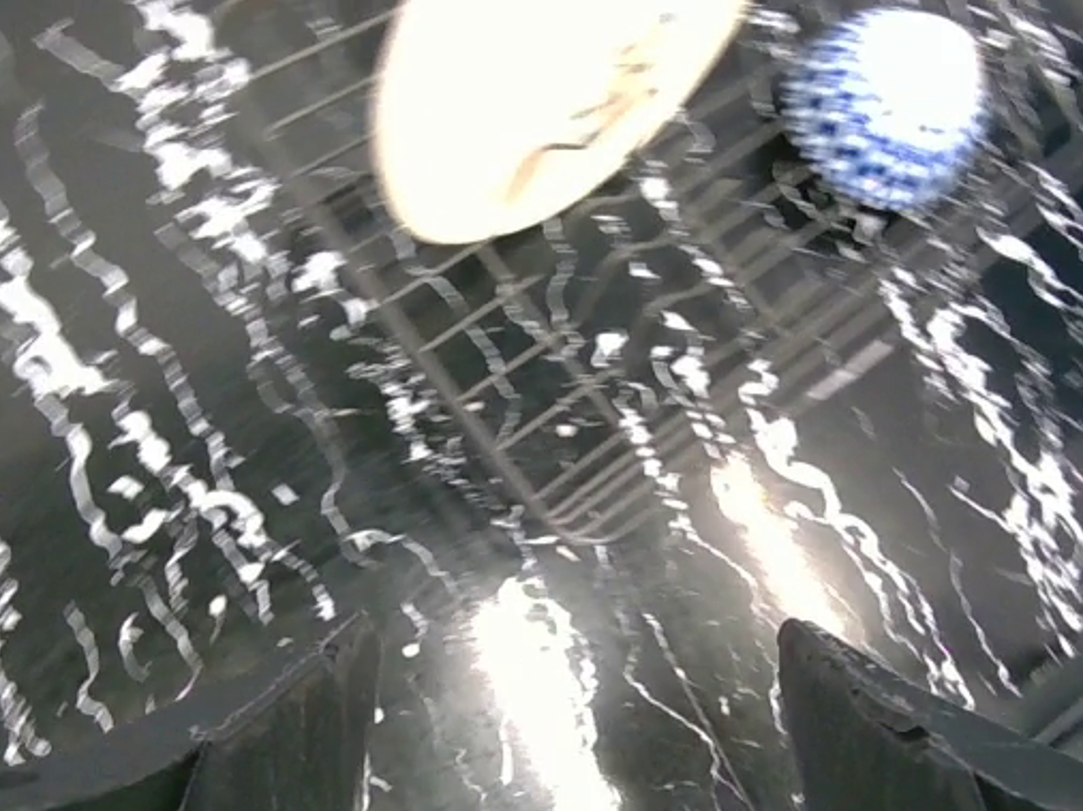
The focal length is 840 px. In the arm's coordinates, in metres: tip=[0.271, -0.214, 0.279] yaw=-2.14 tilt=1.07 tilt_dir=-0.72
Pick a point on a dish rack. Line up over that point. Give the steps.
Dish rack: pixel (593, 343)
Spot straight below the gripper: (443, 651)
Gap right in the picture ≈ 0.072 m
Gap up in the picture ≈ 0.165 m
Picture right, in the arm's axes = (cos(yaw), sin(yaw)) = (cos(-2.14), sin(-2.14)) = (-0.539, -0.842)
Picture up, in the arm's axes = (-sin(yaw), cos(yaw)) = (0.842, -0.539)
Move = gap right · picture right + gap up · picture up = 0.072 · (-0.539, -0.842) + 0.165 · (0.842, -0.539) = (0.100, -0.150) m
Target = tip + move = (0.271, -0.214) + (0.100, -0.150) = (0.371, -0.364) m
Length of the move = √(0.100² + (-0.150)²) = 0.180 m
Lined up already (within 0.02 m)? 0.180 ≥ 0.02, so no
